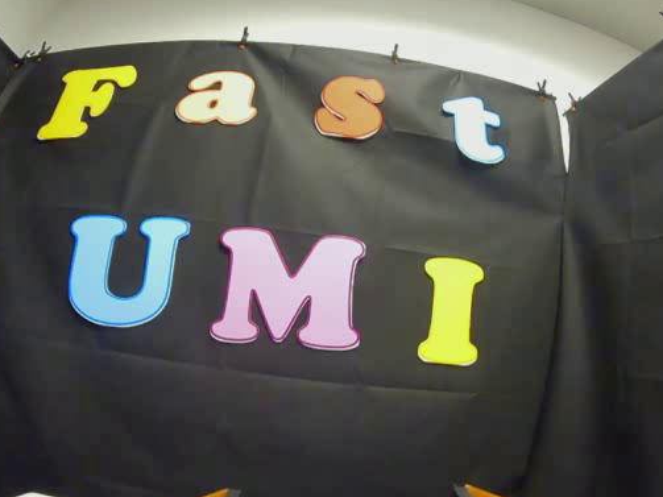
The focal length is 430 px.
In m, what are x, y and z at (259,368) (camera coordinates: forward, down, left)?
(0.952, 0.319, 0.174)

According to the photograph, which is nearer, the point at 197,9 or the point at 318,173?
the point at 318,173

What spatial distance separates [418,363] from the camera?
38.77 inches

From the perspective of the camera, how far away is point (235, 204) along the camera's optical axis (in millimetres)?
1081

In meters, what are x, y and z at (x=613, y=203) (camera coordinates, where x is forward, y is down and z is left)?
(0.896, -0.157, -0.703)

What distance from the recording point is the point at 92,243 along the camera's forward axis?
1002mm

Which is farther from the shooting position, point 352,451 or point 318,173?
point 318,173

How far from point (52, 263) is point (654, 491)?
1.556m

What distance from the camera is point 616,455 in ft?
2.138

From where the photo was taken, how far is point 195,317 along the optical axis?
97.6 cm

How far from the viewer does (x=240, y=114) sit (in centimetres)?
116.7

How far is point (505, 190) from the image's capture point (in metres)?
1.164

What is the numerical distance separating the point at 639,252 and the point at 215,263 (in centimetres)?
101.0

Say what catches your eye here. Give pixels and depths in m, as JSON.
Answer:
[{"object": "black cloth wall", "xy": [317, 442], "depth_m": 0.912}]

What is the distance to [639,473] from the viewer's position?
564mm

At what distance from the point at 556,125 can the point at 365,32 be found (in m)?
0.782

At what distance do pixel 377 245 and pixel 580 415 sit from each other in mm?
714

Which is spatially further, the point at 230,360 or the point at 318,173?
the point at 318,173
